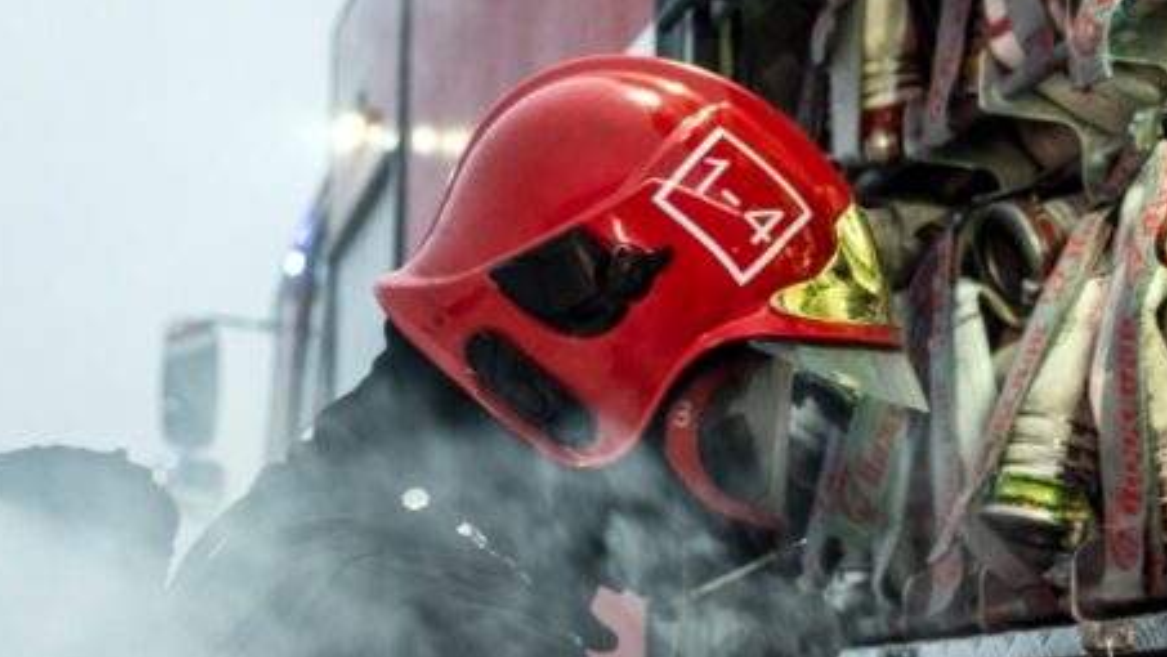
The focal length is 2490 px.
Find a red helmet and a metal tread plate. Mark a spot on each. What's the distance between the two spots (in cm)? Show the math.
Red helmet: pixel (632, 253), depth: about 163.5 cm
Metal tread plate: pixel (1062, 642), depth: about 174.1 cm
Gap across the image: about 39.0 cm
Depth gap = 174.1 - 163.5 = 10.6 cm
Straight-line distance = sqrt(gap across the image^2 + depth gap^2) = sqrt(39.0^2 + 10.6^2) = 40.4 cm
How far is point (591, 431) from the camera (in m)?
1.668
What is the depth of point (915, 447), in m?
2.046
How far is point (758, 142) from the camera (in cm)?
170.0
